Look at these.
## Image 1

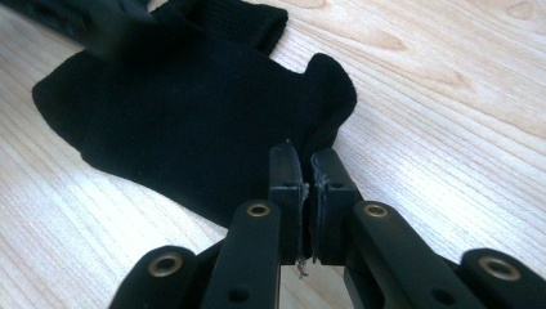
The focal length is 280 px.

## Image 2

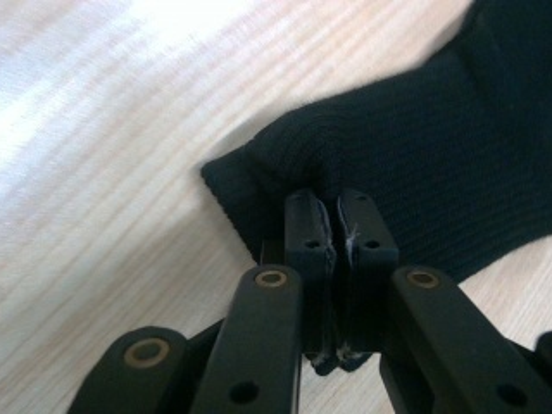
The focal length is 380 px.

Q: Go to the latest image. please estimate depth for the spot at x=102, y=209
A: 10 centimeters
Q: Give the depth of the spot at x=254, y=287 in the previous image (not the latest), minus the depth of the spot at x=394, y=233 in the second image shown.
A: -6 centimeters
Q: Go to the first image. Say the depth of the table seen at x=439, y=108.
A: 14 centimeters
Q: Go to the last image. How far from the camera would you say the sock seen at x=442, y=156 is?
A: 13 centimeters
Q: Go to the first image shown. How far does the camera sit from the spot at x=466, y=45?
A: 15 centimeters
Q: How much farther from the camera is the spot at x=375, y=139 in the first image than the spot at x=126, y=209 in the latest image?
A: 3 centimeters
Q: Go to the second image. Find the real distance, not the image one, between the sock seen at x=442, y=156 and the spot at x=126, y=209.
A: 10 centimeters
